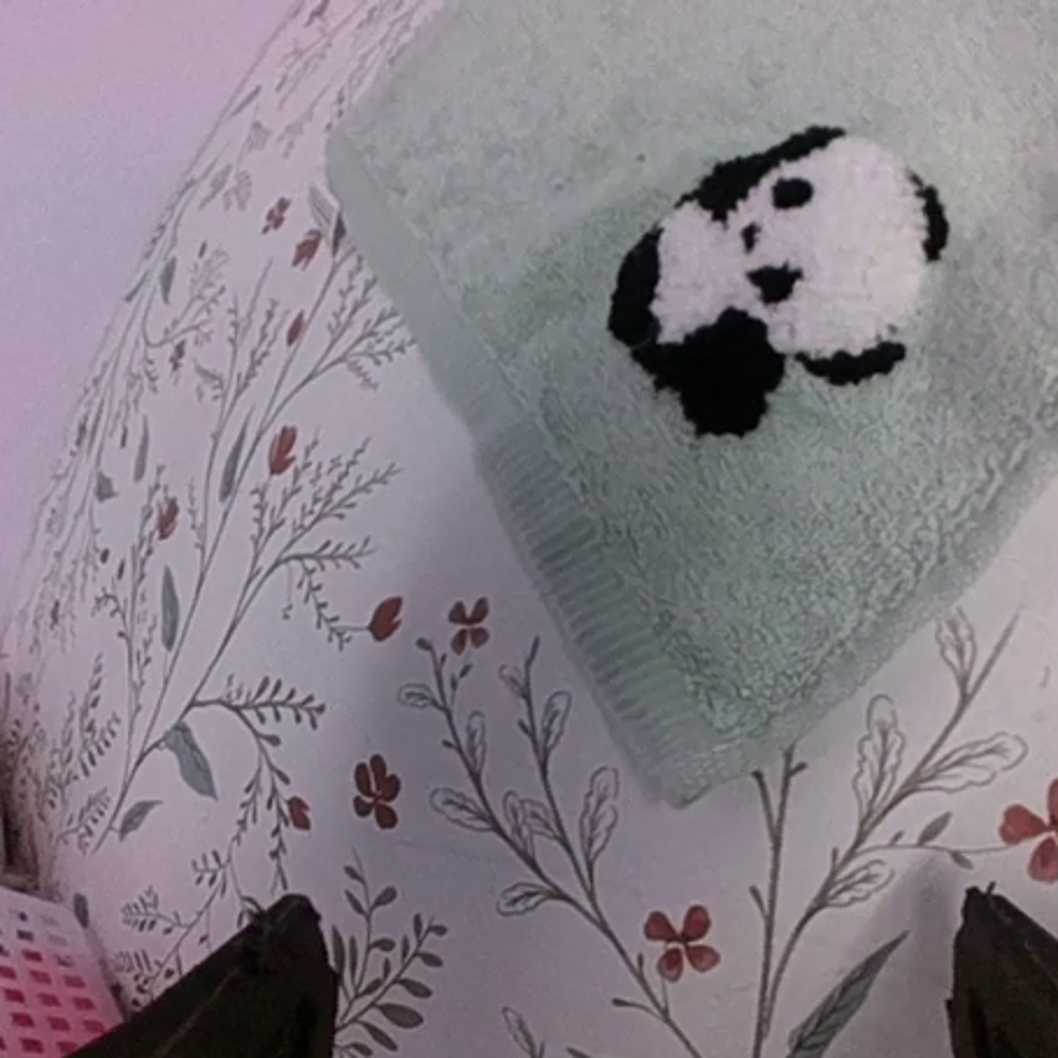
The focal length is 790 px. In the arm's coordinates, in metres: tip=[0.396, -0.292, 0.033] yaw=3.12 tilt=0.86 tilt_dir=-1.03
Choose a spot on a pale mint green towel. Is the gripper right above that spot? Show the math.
Pale mint green towel: pixel (731, 582)
Going straight down, the gripper lands at: (739, 907)
Gap right in the image ≈ -0.001 m
Gap up in the image ≈ 0.054 m
Image right, in the arm's axes = (cos(yaw), sin(yaw)) = (cos(3.12), sin(3.12)) = (-1.000, 0.022)
Image up, in the arm's axes = (-sin(yaw), cos(yaw)) = (-0.022, -1.000)
Move = gap right × image right + gap up × image up = -0.001 × (-1.000, 0.022) + 0.054 × (-0.022, -1.000) = (0.000, -0.054) m
Goal = tip + move = (0.396, -0.292) + (0.000, -0.054) = (0.396, -0.346) m
Distance to move = √(0.000² + (-0.054)²) = 0.054 m
Lined up (within 0.02 m)? 0.054 ≥ 0.02, so no
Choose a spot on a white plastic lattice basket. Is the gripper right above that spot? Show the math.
White plastic lattice basket: pixel (33, 1010)
Going straight down, the gripper lands at: (739, 907)
Gap right in the image ≈ -0.216 m
Gap up in the image ≈ -0.074 m
Image right, in the arm's axes = (cos(yaw), sin(yaw)) = (cos(3.12), sin(3.12)) = (-1.000, 0.022)
Image up, in the arm's axes = (-sin(yaw), cos(yaw)) = (-0.022, -1.000)
Move = gap right × image right + gap up × image up = -0.216 × (-1.000, 0.022) + (-0.074) × (-0.022, -1.000) = (0.218, 0.069) m
Goal = tip + move = (0.396, -0.292) + (0.218, 0.069) = (0.614, -0.223) m
Distance to move = √(0.218² + 0.069²) = 0.229 m
Lined up (within 0.02 m)? 0.229 ≥ 0.02, so no
